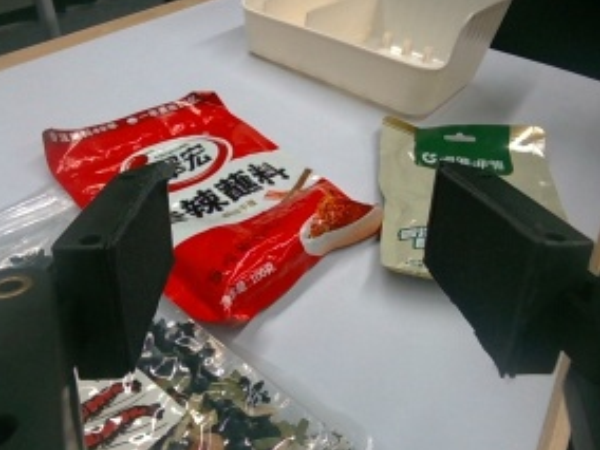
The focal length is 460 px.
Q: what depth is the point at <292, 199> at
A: 0.298 m.
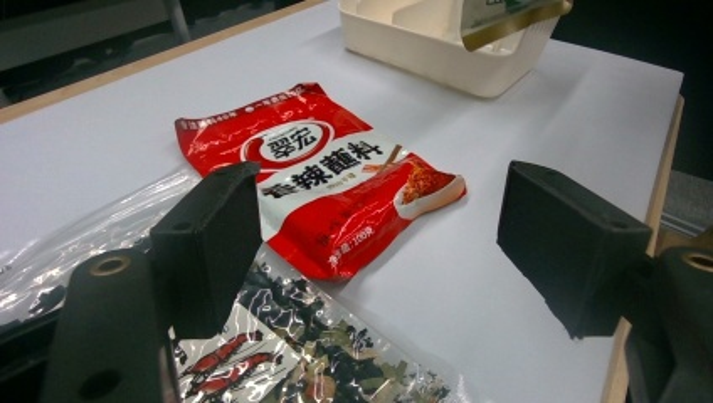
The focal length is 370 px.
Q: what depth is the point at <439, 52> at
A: 0.374 m.
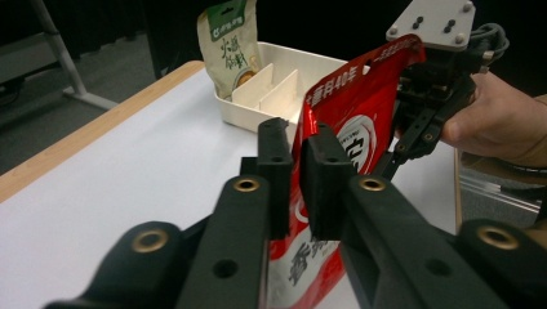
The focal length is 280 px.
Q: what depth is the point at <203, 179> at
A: 0.374 m.
